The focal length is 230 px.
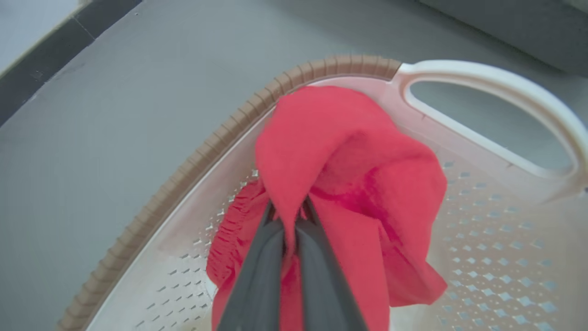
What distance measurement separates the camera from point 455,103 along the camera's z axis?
33.2cm

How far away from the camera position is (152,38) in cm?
40.2

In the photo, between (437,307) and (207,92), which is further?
(207,92)

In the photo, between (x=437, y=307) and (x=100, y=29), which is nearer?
(x=437, y=307)

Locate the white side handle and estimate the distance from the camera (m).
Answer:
(496, 87), 0.102 m

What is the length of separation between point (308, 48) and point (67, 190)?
44.8 cm

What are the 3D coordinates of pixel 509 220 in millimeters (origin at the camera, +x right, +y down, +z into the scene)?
(148, 31, 148)

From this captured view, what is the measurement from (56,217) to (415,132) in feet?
1.59

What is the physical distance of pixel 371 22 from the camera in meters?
0.38

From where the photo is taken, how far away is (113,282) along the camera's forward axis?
139 millimetres

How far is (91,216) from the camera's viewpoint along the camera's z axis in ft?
1.04

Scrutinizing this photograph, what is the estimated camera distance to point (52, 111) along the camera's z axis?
1.222 feet

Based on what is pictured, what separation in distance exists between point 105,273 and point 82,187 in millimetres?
291

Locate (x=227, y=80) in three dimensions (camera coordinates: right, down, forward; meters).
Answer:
(-0.111, -0.158, 0.368)

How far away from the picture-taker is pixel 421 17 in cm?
37.3

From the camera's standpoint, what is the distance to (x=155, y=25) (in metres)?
0.41

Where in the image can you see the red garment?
(349, 184)

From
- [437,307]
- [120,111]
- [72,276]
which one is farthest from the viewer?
[120,111]

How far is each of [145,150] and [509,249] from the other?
439 mm
